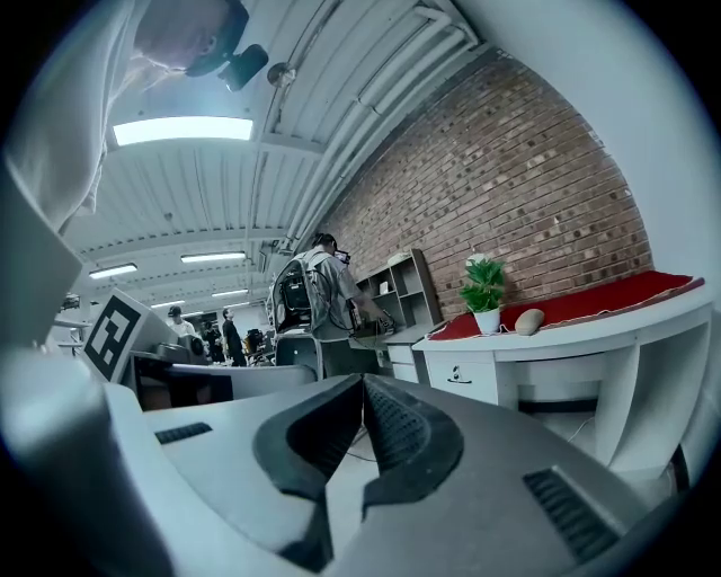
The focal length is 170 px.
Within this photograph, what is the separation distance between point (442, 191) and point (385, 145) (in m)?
0.854

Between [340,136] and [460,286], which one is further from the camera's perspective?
[340,136]

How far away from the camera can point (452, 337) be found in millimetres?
680

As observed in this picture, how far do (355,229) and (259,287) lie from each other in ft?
10.779

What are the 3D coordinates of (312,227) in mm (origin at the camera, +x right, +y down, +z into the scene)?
(-861, -1081, 2745)

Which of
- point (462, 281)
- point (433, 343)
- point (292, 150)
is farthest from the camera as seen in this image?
point (292, 150)

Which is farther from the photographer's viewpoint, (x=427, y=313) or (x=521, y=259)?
(x=427, y=313)

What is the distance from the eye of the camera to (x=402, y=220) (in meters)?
1.424

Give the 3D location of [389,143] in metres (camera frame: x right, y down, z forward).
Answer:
(0.257, -1.446, 1.364)

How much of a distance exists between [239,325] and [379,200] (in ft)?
15.633

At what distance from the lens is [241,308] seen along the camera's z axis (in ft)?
13.620

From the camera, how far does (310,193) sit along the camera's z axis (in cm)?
191.0

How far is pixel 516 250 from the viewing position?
79.1 cm

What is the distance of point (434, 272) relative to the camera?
4.161 feet

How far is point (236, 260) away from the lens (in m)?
3.514

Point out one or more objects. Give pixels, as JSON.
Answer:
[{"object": "person", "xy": [335, 278]}]

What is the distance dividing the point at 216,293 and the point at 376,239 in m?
4.541

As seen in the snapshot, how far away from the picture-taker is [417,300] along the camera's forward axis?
1.413 meters
